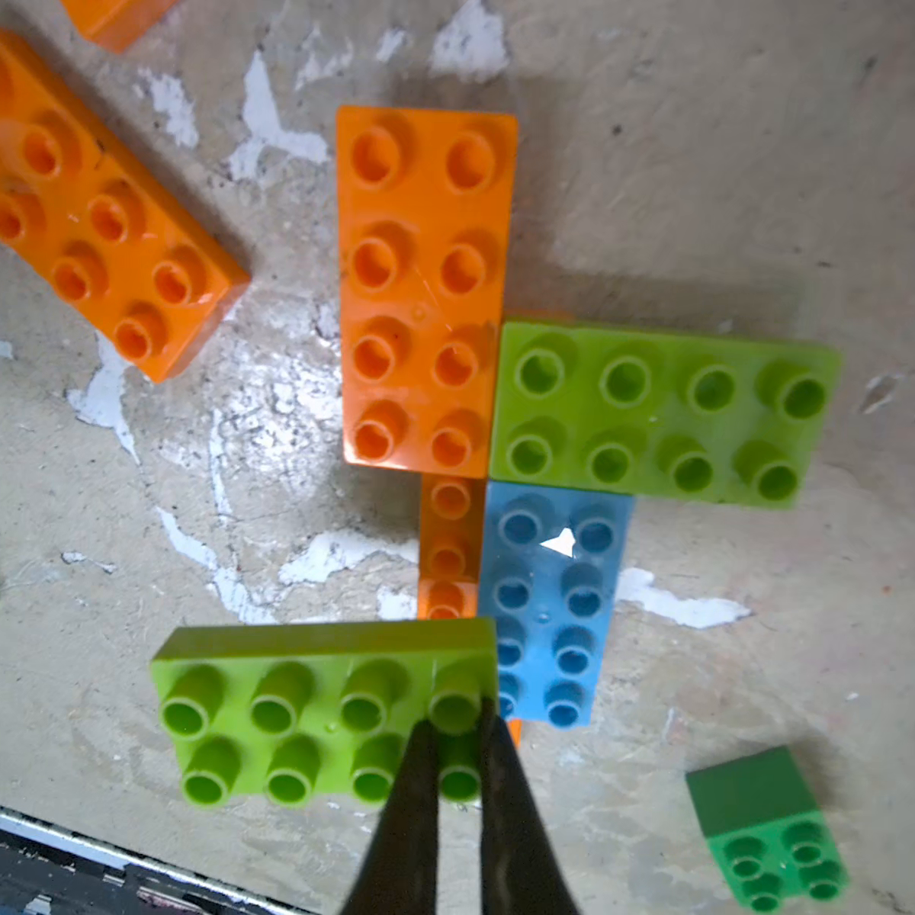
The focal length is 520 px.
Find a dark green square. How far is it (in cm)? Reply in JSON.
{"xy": [762, 824], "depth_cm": 14.3}
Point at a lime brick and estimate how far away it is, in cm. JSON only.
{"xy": [663, 412], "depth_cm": 10.2}
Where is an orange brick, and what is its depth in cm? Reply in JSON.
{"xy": [427, 292], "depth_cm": 9.8}
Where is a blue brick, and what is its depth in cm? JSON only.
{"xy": [553, 611], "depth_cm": 12.2}
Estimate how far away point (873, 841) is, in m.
0.17
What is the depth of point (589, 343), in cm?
9.9
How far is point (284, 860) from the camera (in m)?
0.20
